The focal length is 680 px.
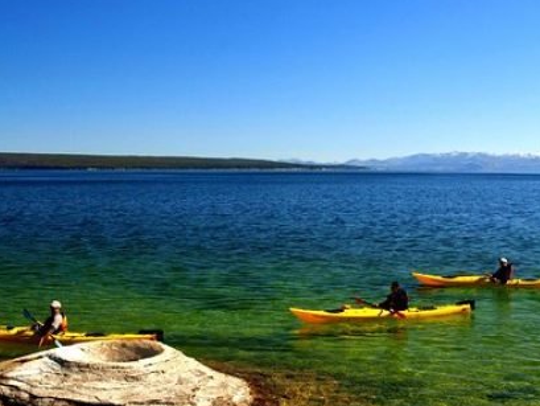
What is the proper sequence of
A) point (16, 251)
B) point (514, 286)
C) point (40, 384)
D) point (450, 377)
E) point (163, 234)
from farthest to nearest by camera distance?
1. point (163, 234)
2. point (16, 251)
3. point (514, 286)
4. point (450, 377)
5. point (40, 384)

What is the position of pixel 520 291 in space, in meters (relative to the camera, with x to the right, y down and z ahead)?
(13.25, 4.70, 35.96)

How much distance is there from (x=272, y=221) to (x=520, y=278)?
4134cm

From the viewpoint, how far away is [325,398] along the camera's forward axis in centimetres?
1830

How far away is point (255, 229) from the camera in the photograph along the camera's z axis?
225 ft

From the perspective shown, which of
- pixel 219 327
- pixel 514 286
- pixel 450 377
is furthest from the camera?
pixel 514 286

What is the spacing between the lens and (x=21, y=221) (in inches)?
2995

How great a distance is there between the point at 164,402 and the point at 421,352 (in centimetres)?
1116

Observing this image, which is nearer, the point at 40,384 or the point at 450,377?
the point at 40,384

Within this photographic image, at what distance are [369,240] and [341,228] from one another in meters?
11.4

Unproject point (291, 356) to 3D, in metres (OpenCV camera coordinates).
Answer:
(0.72, 5.21, 22.84)

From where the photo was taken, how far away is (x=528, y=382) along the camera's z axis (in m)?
19.9

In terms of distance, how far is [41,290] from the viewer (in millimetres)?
34957

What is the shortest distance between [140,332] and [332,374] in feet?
22.6

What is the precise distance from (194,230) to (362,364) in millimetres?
46134

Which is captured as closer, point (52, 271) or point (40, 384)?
point (40, 384)

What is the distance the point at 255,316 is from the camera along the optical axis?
28.9 metres

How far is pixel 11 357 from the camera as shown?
73.4 ft

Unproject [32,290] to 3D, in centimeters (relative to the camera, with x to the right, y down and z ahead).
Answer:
(-1238, 455, 3488)

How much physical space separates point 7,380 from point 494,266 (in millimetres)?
35845

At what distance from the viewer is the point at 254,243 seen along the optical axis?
182ft

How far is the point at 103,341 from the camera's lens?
1805cm

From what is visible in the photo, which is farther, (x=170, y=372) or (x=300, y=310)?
(x=300, y=310)
